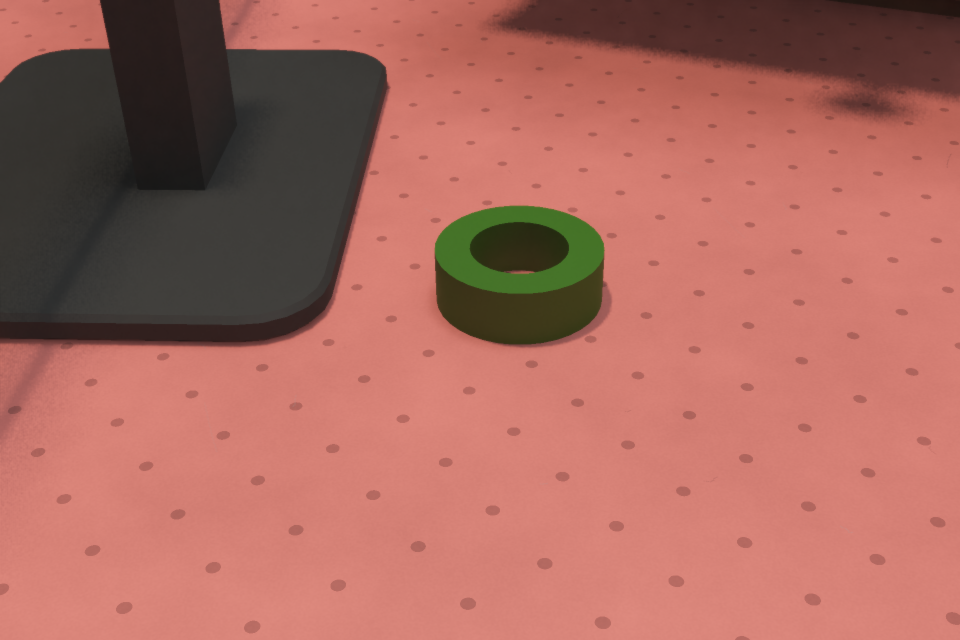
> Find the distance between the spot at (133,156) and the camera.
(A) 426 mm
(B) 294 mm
A
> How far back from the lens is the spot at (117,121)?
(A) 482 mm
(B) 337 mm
A
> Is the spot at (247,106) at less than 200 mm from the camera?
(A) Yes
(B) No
B
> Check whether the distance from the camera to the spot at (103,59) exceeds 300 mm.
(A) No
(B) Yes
B
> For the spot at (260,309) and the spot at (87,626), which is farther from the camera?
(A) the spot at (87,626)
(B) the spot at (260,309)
B
